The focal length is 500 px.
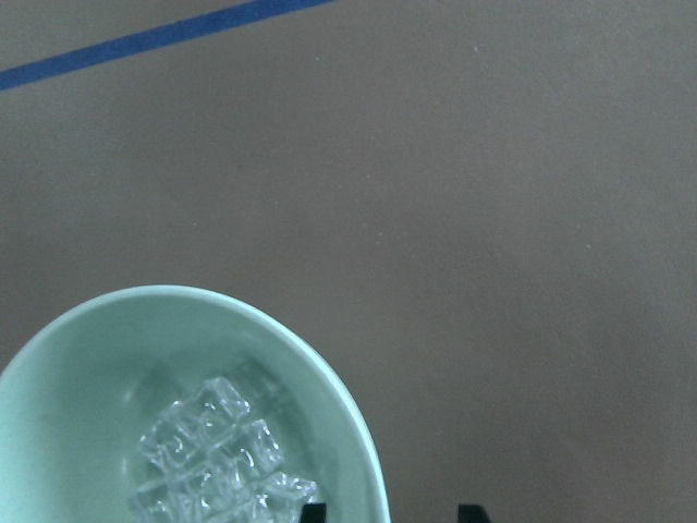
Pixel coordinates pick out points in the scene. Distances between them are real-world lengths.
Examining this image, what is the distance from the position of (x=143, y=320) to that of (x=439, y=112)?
13.3 centimetres

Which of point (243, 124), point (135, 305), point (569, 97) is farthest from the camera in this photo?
point (243, 124)

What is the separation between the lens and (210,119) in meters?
0.218

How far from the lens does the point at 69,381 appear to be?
17.4 centimetres

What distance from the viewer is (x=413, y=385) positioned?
0.614 feet

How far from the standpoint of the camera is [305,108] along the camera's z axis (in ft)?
0.684

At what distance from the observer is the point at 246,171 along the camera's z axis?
211mm

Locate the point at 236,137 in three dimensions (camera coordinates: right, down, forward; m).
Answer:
(-0.048, -0.052, 0.214)

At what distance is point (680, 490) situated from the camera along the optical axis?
165mm

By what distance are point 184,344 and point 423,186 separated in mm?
107

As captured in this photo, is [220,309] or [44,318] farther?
[44,318]

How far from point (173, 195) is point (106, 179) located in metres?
0.035

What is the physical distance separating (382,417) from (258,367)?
1.98 inches

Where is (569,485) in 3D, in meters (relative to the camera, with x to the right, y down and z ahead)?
(0.075, 0.077, 0.172)

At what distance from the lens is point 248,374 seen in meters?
0.191

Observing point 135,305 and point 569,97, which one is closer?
point 135,305

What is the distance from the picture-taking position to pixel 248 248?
0.680ft

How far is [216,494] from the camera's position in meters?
0.187

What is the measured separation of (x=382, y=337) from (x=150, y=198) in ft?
0.385

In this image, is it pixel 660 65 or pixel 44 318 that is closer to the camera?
pixel 660 65

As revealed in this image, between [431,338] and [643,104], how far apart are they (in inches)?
4.48

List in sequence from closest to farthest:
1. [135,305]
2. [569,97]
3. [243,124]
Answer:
[135,305], [569,97], [243,124]

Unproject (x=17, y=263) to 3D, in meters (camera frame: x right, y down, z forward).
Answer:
(-0.153, 0.001, 0.231)
